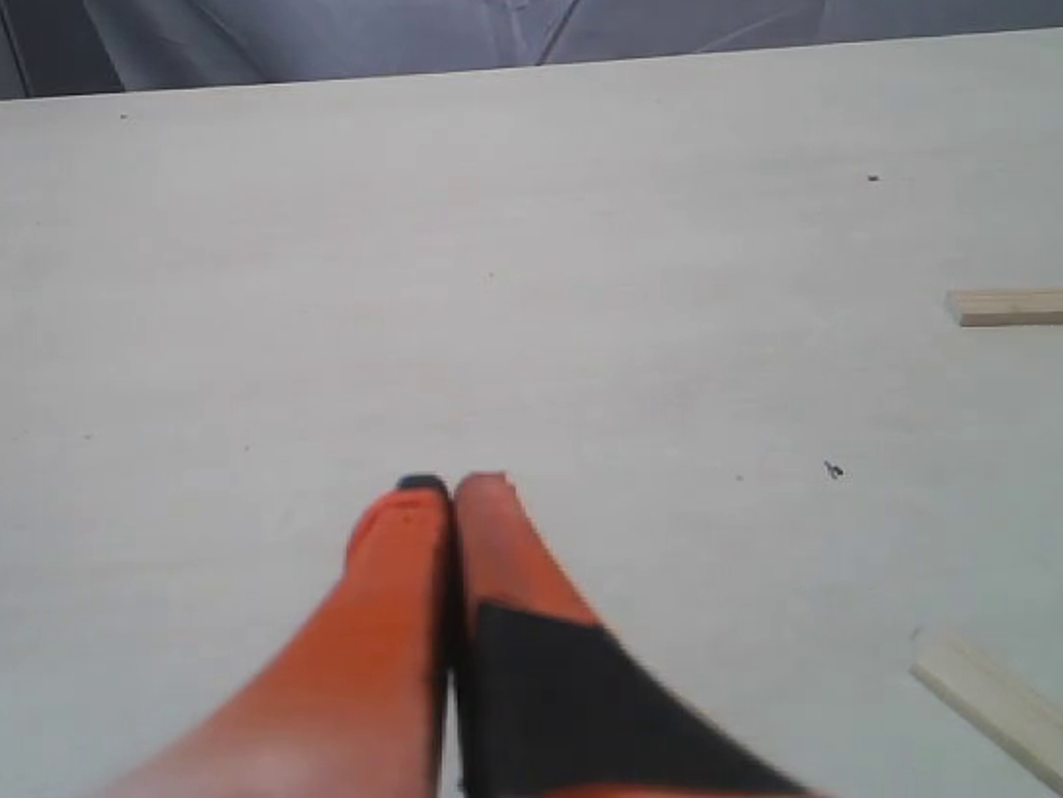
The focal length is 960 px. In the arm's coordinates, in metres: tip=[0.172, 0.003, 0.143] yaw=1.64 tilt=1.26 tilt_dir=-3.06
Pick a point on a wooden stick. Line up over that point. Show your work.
Wooden stick: at (1003, 709)
Going straight down, the gripper lands: below the picture
Error right in the picture ≈ 0.152 m
Error up in the picture ≈ 0.067 m
Picture right, in the arm's axes = (cos(yaw), sin(yaw)) = (cos(1.64), sin(1.64)) = (-0.069, 0.998)
Picture up, in the arm's axes = (-sin(yaw), cos(yaw)) = (-0.998, -0.069)
Move = error right · picture right + error up · picture up = 0.152 · (-0.069, 0.998) + 0.067 · (-0.998, -0.069) = (-0.077, 0.147) m
Target = tip + move = (0.172, 0.003) + (-0.077, 0.147) = (0.095, 0.150) m
Length of the move = √((-0.077)² + 0.147²) = 0.166 m
Lined up to begin with (within 0.02 m)? 0.166 ≥ 0.02, so no
